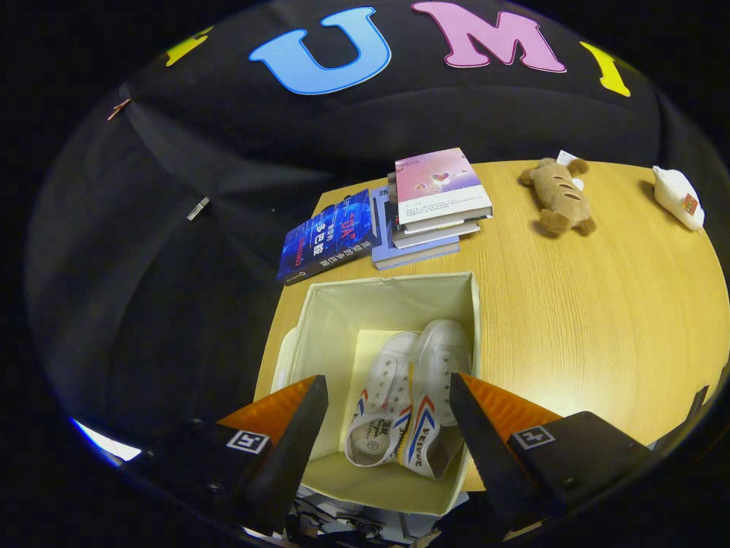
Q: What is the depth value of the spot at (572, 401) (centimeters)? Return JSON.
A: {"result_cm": 21.1}
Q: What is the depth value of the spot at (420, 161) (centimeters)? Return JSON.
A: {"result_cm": 50.5}
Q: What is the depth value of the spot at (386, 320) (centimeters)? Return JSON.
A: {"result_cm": 35.9}
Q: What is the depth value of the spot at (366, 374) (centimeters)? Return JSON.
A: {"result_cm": 36.0}
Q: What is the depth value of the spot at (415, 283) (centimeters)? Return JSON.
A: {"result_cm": 26.1}
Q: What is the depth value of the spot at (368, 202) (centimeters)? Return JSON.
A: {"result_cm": 52.8}
